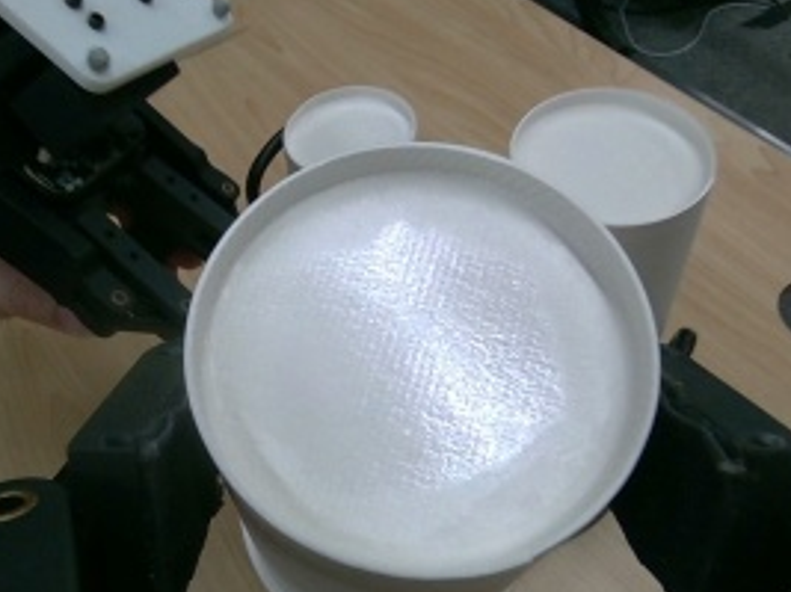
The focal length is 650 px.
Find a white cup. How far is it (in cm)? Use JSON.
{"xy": [356, 116], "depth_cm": 26.9}
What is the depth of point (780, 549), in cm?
7.0
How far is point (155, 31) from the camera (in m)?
0.17
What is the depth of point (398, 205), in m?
0.09
